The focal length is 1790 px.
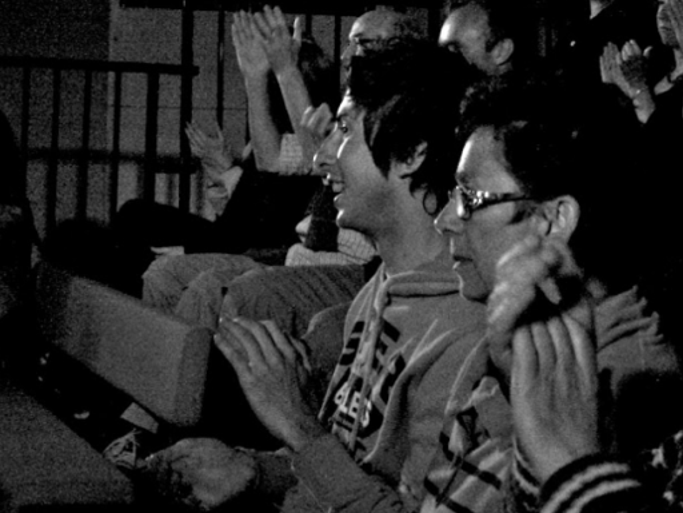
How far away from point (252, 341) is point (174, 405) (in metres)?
1.21

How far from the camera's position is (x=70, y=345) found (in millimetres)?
5204

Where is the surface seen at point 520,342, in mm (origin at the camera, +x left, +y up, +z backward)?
(-157, -76, -1568)

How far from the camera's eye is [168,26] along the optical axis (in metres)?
8.83

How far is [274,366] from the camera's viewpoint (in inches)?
98.3

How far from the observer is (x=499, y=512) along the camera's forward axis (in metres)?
1.96

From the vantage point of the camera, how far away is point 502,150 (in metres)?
2.18

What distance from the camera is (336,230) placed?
483 cm

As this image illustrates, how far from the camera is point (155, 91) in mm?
8084

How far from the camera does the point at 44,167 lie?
8.66 metres

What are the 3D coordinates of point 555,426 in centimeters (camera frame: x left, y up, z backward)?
(-18, -14, -151)

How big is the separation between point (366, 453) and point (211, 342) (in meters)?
1.21

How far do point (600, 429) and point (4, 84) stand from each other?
7409 millimetres

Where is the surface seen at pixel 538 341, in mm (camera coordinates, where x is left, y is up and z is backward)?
(-172, -75, -1568)

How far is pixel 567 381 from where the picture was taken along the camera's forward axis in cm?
153
